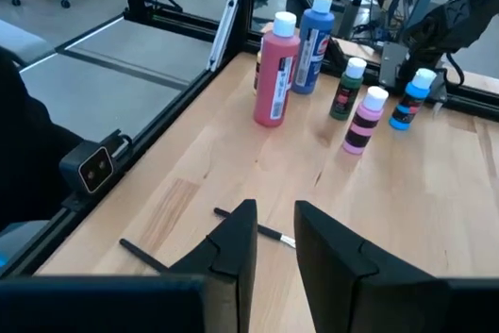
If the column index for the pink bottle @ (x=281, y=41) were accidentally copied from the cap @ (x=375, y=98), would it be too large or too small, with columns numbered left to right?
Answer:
Too large
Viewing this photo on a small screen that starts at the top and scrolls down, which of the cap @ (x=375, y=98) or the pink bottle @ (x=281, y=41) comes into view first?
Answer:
The pink bottle
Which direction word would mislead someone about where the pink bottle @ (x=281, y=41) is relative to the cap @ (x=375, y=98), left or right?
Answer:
Right
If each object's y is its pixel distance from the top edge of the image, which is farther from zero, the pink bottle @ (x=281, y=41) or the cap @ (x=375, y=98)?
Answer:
The cap
